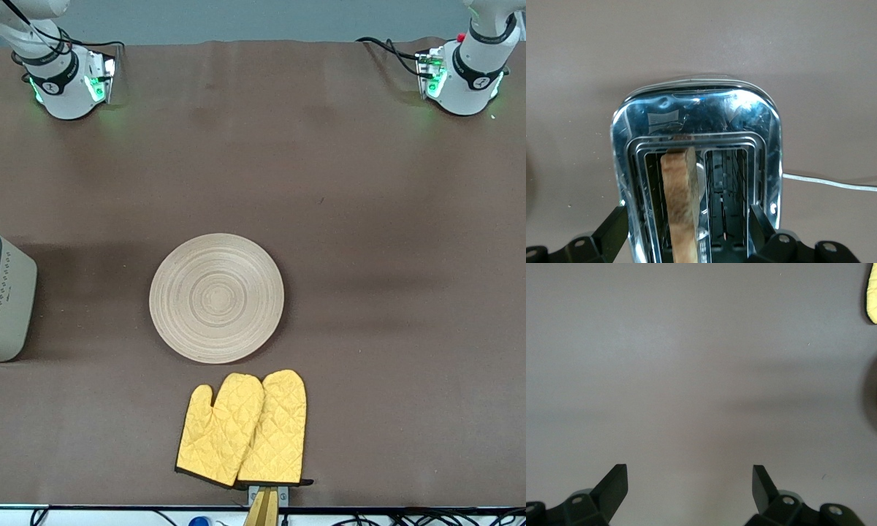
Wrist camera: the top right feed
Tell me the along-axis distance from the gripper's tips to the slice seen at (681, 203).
0.8 cm
